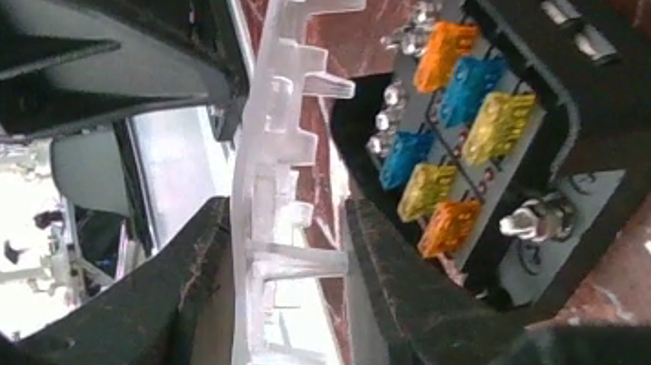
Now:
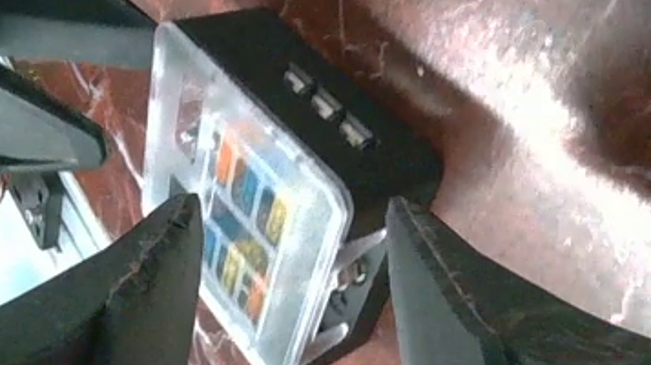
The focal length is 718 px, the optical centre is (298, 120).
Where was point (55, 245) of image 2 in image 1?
[230, 139]
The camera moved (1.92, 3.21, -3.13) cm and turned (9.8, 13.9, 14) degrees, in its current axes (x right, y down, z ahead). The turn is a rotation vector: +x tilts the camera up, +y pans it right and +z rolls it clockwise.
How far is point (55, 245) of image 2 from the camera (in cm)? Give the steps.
Match in image 1: (230, 139)
Lens distortion: small
Without the rotation = (230, 139) rotated by (-9.8, -13.9, -14) degrees = (67, 307)
Parallax in y = 307 - 245 = 62 px
Pixels from centre = 307 - 120 = 187 px
Depth = (focal length * move down - pixels from centre * move ahead) / parallax = (718 * 3.21 - 187 * (-3.13)) / 62 = (2304.78 - (-585.31)) / 62 = 2890.09 / 62 = 46.6 cm
